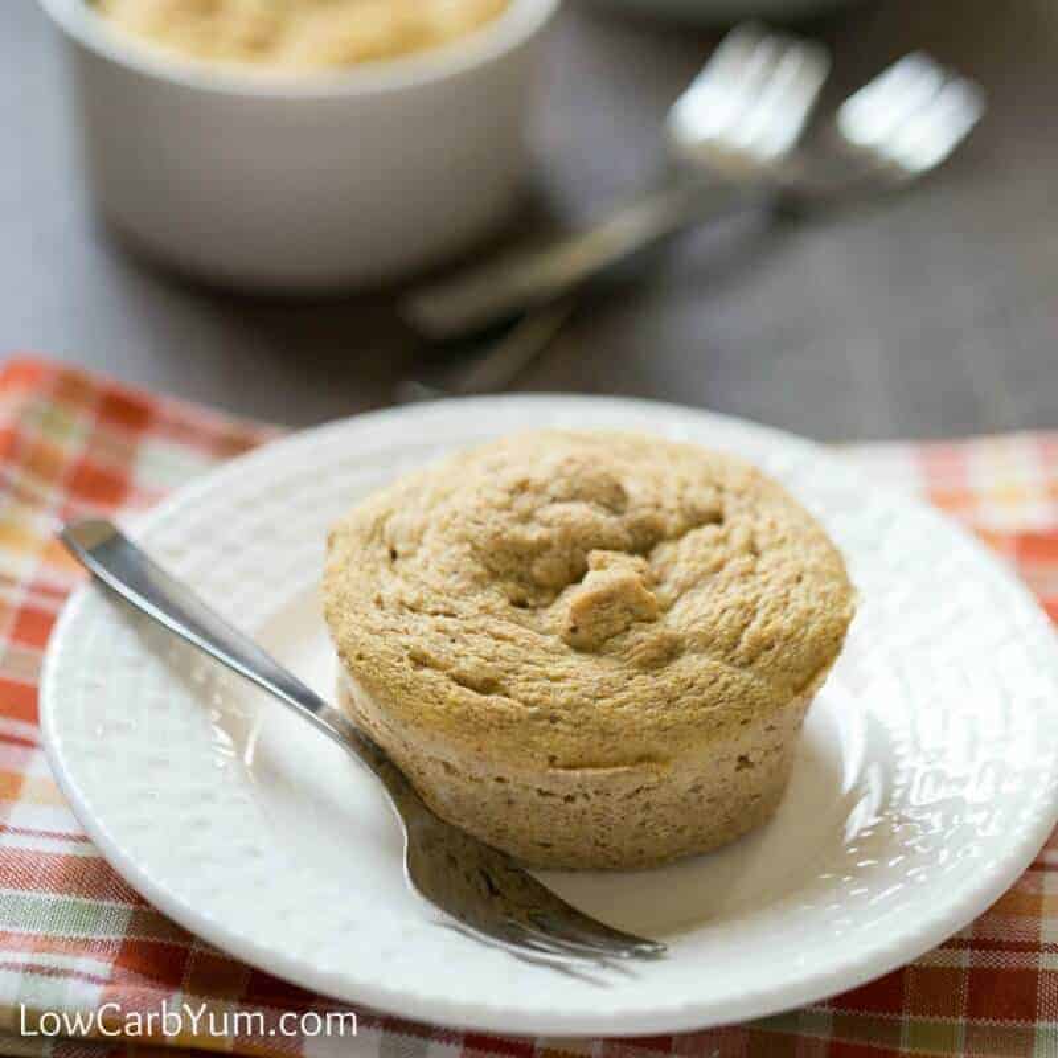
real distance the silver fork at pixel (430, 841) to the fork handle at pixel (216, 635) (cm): 6.0
